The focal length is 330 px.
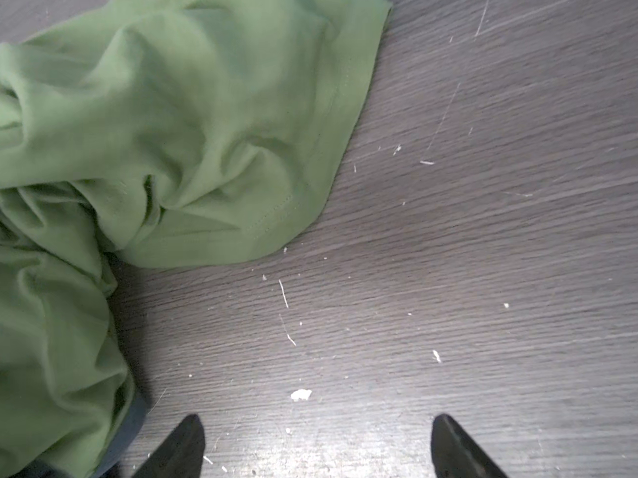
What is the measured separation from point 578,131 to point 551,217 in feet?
0.132

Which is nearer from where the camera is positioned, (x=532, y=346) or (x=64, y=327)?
(x=532, y=346)

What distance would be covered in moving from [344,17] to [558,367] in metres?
0.206

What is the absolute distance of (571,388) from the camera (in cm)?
15.2

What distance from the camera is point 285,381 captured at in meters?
0.200

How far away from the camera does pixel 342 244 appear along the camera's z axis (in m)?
0.192

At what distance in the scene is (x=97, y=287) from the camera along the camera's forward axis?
20.2cm

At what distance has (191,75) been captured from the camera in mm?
178

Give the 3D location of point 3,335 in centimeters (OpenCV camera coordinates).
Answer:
(-16.7, 4.8, 17.7)

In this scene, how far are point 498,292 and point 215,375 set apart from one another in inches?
6.92

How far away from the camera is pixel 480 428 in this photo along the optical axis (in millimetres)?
164

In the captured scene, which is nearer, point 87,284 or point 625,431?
point 625,431

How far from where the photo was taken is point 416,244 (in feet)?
0.584

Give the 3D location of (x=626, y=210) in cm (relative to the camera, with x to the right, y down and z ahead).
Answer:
(14.1, -1.2, 14.8)

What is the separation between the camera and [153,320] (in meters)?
0.235

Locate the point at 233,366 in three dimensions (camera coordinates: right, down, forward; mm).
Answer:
(-55, 76, 212)

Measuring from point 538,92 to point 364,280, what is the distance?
4.95 inches

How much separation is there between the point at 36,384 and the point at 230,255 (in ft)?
0.404

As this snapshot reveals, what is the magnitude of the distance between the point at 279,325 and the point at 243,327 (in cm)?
2.5

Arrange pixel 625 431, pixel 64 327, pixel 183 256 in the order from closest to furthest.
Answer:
pixel 625 431, pixel 64 327, pixel 183 256

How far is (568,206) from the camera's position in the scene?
0.156m

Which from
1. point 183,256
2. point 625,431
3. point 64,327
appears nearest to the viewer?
point 625,431
